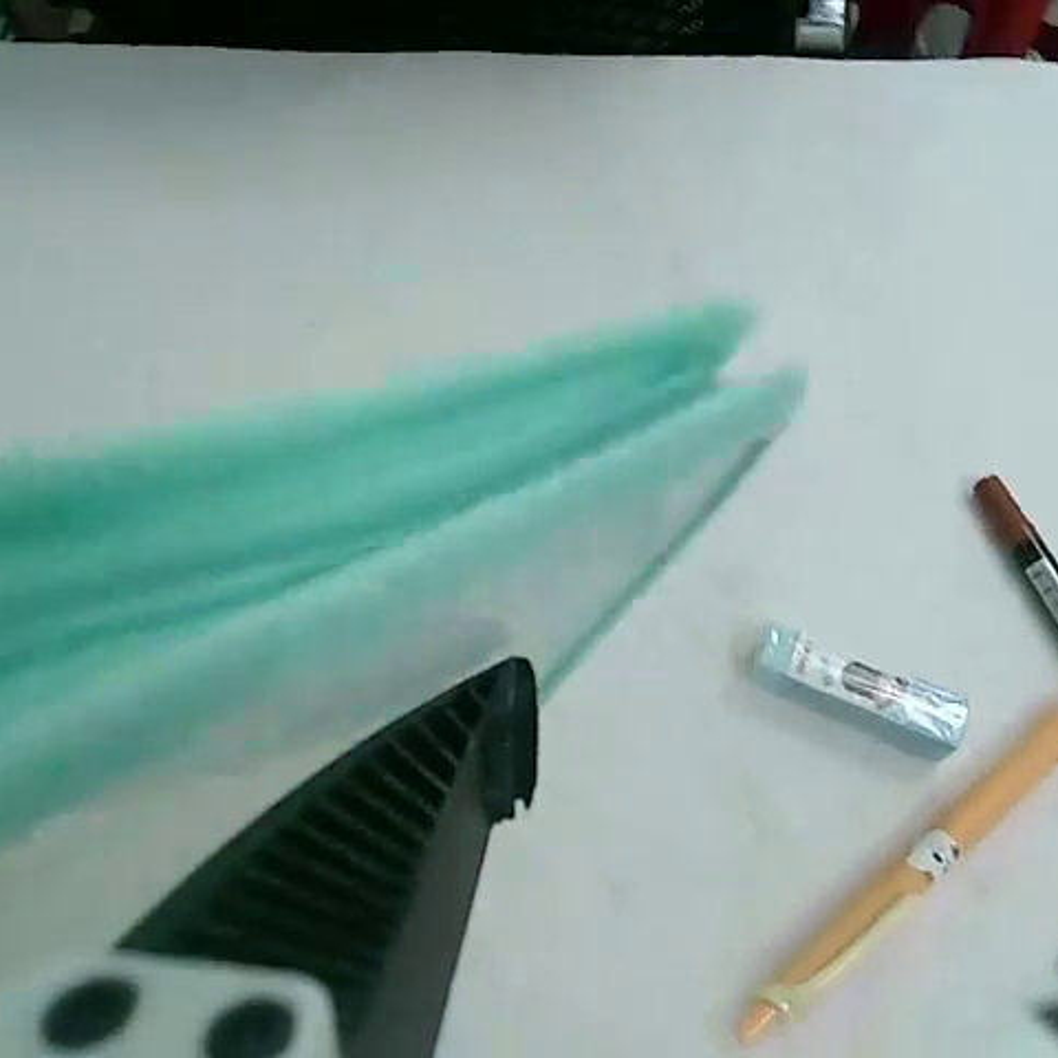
The small silvery-blue tube at [902, 710] has a depth from the camera of 0.27m.
Physically, the small silvery-blue tube at [902, 710] is about 0.06m in length.
